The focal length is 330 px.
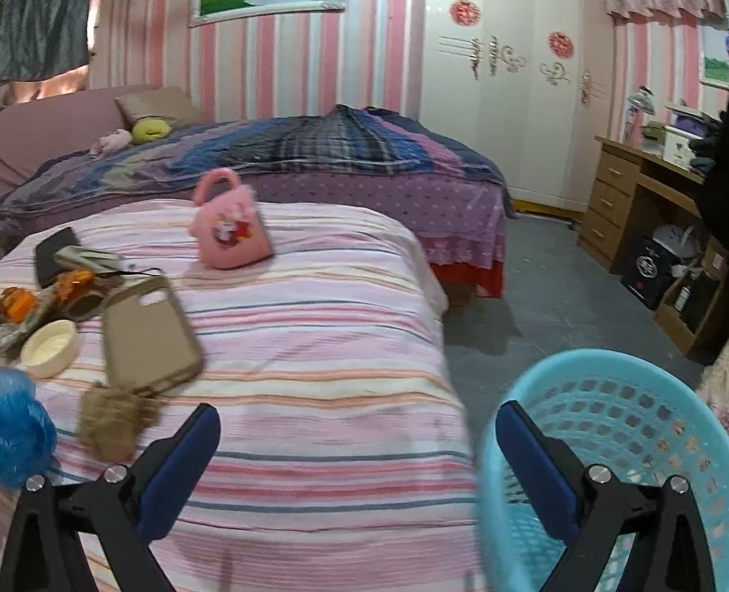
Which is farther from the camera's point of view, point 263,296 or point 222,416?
point 263,296

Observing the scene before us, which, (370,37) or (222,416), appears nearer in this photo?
(222,416)

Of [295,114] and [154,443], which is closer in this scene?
[154,443]

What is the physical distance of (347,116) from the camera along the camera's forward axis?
6.780 ft

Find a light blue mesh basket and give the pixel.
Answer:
[627,373]

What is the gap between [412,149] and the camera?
2.966 ft

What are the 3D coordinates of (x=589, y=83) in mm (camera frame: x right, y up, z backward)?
(1718, 1628, -1708)

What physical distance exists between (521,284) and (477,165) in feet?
2.279

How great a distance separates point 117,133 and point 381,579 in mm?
2175

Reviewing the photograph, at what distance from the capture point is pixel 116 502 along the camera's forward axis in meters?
0.048

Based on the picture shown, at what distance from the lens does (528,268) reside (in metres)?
1.486

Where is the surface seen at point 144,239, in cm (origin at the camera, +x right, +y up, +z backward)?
(-28.3, 7.5, -36.0)

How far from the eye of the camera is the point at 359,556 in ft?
0.365

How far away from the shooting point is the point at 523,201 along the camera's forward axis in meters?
2.256

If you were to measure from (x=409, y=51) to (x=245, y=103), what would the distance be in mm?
1427

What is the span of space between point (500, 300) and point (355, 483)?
1.205 meters

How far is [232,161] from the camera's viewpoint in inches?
33.03

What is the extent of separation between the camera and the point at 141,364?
19.7 centimetres
